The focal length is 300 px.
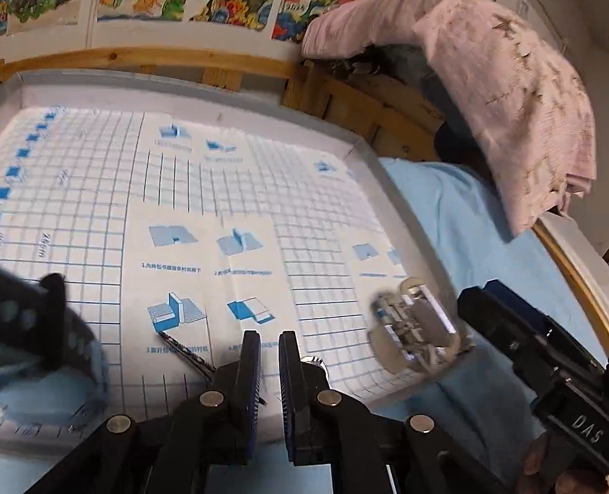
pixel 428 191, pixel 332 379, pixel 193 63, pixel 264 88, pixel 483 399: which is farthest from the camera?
pixel 264 88

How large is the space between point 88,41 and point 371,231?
0.915 metres

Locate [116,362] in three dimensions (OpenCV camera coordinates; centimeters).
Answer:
(-7.7, 4.8, 10.1)

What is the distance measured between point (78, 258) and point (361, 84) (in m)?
0.783

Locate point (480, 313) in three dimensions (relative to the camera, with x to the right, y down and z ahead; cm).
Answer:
(9.3, 3.3, 13.6)

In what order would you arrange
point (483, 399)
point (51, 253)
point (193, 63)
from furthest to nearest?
point (193, 63) → point (483, 399) → point (51, 253)

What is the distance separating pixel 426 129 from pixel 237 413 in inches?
24.51

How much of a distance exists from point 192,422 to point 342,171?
27.0 centimetres

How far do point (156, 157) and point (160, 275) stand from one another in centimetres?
9.2

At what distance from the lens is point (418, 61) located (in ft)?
1.447

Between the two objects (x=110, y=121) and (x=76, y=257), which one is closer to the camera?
(x=76, y=257)

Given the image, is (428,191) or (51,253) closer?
(51,253)

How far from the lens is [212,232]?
17.0 cm

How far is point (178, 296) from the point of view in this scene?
0.444 ft

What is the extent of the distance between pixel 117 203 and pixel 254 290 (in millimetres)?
92

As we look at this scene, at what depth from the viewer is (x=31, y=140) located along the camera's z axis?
5.21 inches

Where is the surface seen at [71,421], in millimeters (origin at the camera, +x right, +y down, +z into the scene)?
(-81, 62, 69)

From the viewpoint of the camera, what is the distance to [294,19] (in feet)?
2.446

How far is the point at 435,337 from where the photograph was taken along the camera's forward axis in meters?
0.167

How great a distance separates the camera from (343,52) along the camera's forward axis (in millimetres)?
629

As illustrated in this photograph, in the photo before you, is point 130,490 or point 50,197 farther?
point 50,197

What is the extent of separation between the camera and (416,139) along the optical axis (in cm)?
56.6

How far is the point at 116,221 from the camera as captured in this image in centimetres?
13.7
